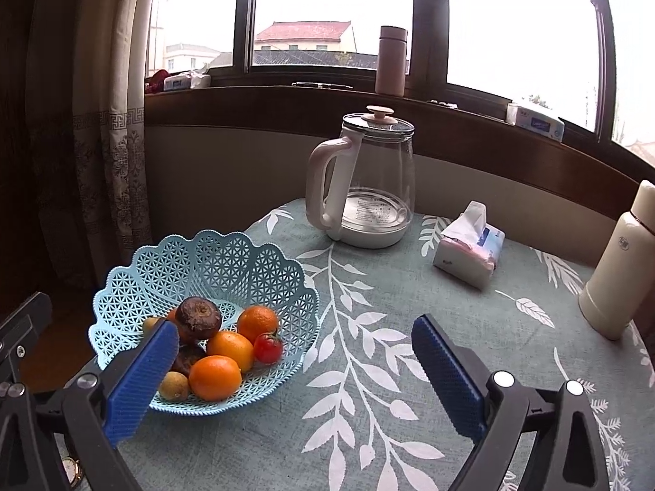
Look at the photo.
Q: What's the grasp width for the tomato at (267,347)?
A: I'd put it at 1.0 in.
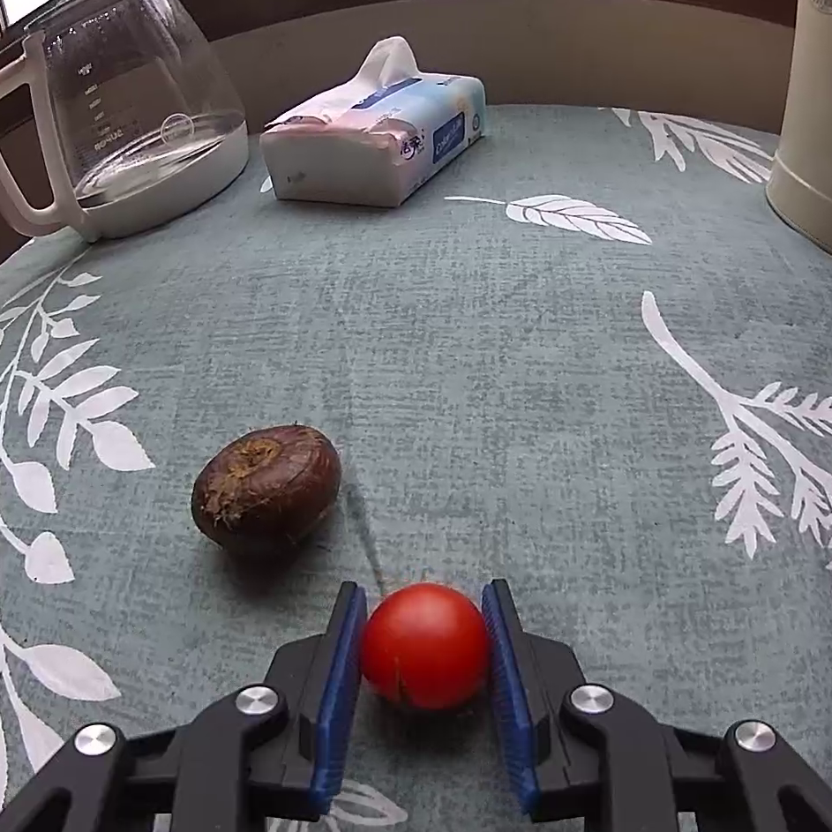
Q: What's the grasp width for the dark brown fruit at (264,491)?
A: I'd put it at 1.6 in.
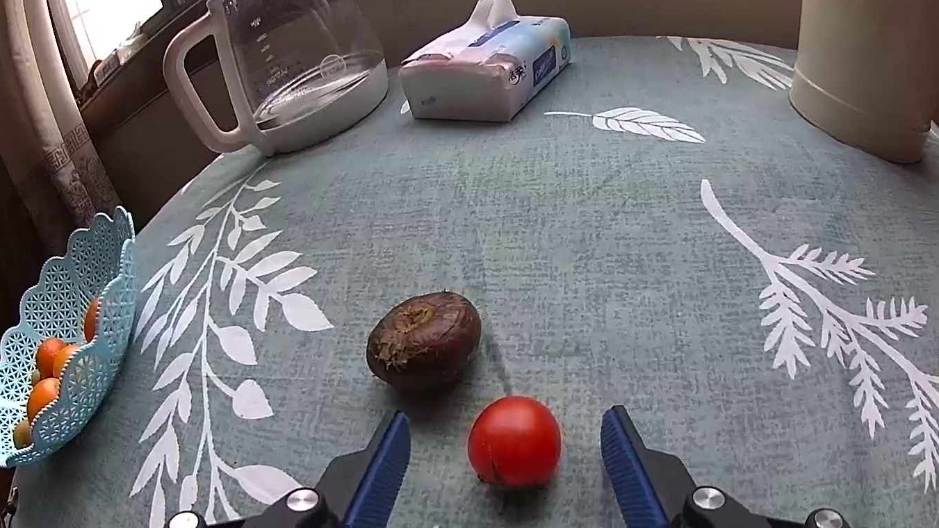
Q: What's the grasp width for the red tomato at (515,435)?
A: I'd put it at 1.0 in.
